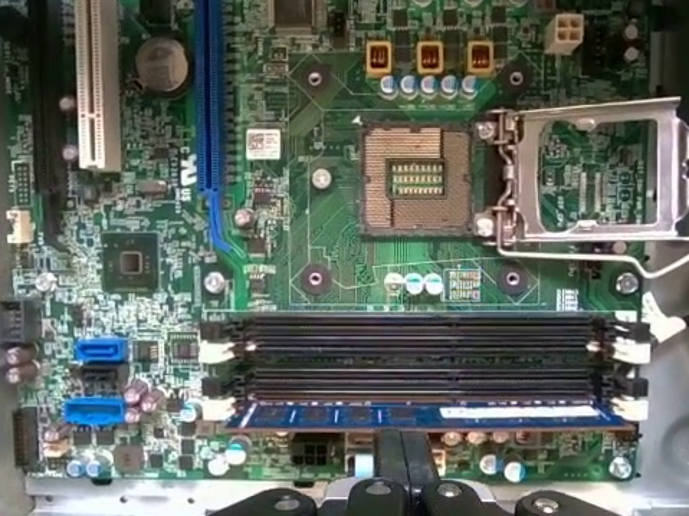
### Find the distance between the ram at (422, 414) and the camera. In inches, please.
Roughly 7.7 inches.

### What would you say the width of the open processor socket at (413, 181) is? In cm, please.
Roughly 3.9 centimeters.

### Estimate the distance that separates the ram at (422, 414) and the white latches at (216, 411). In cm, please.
Roughly 7.3 centimeters.

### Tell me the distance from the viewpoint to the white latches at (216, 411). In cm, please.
Roughly 20.4 centimeters.

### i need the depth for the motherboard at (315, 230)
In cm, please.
Roughly 21.6 centimeters.

